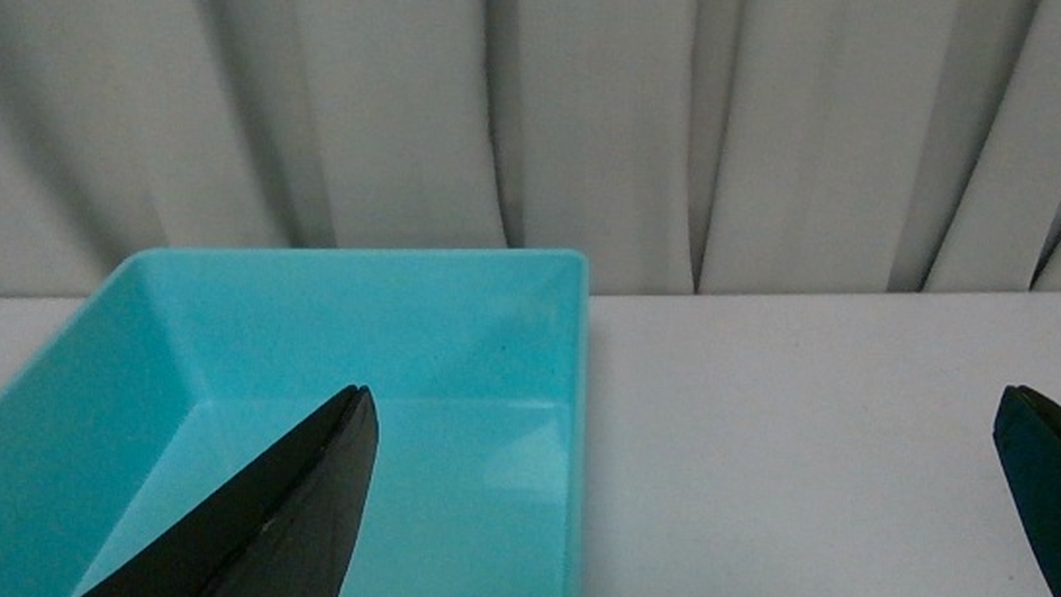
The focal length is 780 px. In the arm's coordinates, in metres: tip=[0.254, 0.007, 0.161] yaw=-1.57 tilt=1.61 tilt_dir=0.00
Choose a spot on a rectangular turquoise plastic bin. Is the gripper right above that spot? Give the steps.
Rectangular turquoise plastic bin: at (201, 352)
Spot straight below the gripper: below the picture
Error right in the picture ≈ -0.229 m
Error up in the picture ≈ 0.272 m
Picture right, in the arm's axes = (cos(yaw), sin(yaw)) = (cos(-1.57), sin(-1.57)) = (0.001, -1.000)
Picture up, in the arm's axes = (-sin(yaw), cos(yaw)) = (1.000, 0.001)
Move = error right × picture right + error up × picture up = -0.229 × (0.001, -1.000) + 0.272 × (1.000, 0.001) = (0.272, 0.229) m
New position = tip + move = (0.254, 0.007) + (0.272, 0.229) = (0.526, 0.236) m
Length of the move = √(0.272² + 0.229²) = 0.356 m
Lined up (within 0.02 m)? 0.356 ≥ 0.02, so no
